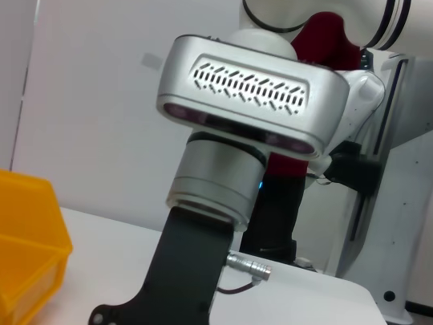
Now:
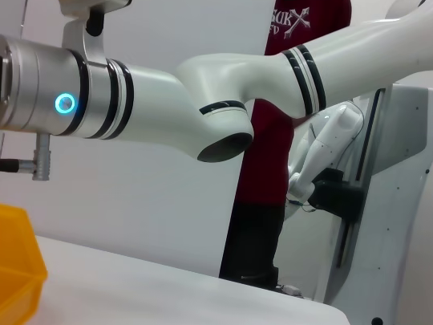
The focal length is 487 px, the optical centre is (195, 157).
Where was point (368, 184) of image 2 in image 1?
[386, 158]
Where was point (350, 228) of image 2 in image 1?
[366, 202]
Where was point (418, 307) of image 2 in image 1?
[429, 281]
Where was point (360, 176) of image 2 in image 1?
[378, 149]
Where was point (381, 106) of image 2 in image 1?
[403, 77]
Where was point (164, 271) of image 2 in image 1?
hidden
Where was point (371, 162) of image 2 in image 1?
[390, 135]
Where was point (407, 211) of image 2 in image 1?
[425, 186]
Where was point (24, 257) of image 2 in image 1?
[49, 230]
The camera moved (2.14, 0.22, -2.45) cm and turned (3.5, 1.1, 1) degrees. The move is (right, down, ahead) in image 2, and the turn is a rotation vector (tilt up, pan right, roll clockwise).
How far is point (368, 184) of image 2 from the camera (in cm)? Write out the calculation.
Match in image 1: (386, 158)
Lens distortion: small
With the camera's turn undone = (386, 158) rotated by (-3.5, -1.1, -1) degrees = (376, 184)
Parallax in x = 376 - 368 = 8 px, too small to triangulate
Estimated depth ≈ 194.0 cm
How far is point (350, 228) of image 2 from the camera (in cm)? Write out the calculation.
Match in image 1: (366, 202)
Lens distortion: small
With the camera's turn undone = (366, 202) rotated by (-3.5, -1.1, -1) degrees = (358, 229)
Parallax in x = 358 - 350 = 8 px, too small to triangulate
Estimated depth ≈ 197.6 cm
